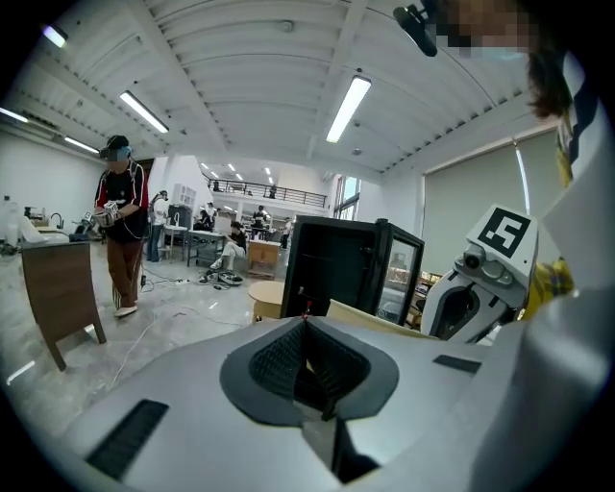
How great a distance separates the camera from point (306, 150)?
9.717ft

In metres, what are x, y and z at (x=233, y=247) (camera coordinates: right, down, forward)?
(-1.500, 0.028, 2.812)

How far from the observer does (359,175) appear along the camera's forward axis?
325.6 centimetres

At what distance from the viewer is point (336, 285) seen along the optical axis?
0.69 meters

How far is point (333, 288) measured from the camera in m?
0.70

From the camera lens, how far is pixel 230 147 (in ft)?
9.29

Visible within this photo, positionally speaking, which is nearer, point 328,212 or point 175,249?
point 175,249

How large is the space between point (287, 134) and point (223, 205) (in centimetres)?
393.2

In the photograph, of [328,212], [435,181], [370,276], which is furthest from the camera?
[328,212]

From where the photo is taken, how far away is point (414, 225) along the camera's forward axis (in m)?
2.32

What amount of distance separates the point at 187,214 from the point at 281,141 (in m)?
3.02

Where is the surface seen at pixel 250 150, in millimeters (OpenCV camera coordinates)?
(-1317, -2243, 2910)

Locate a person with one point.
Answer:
(117,236)

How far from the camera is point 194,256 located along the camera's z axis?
2.90 metres

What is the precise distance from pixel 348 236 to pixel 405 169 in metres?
3.04

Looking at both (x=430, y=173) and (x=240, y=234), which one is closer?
(x=430, y=173)

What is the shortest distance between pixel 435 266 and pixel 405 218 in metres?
1.08

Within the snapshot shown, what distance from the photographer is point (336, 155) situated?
2.98 meters
